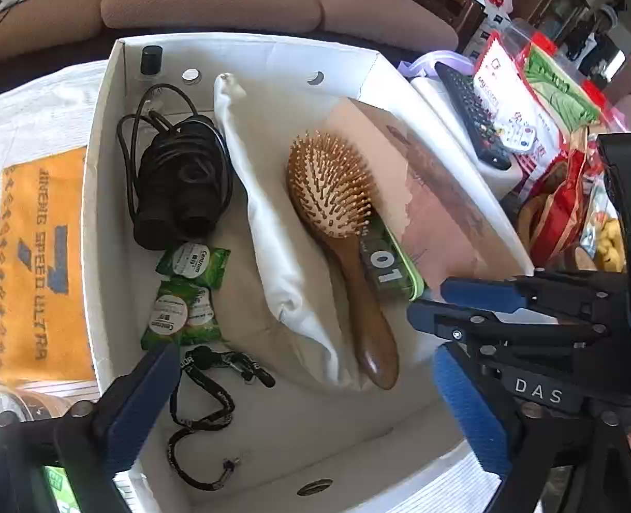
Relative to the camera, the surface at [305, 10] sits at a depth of 73.0 centimeters.
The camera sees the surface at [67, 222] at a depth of 21.9 centimeters.
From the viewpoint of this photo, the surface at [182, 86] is 28.5 centimeters away.
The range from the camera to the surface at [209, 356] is 20.4 centimeters.
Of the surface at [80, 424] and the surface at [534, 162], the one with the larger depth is the surface at [534, 162].
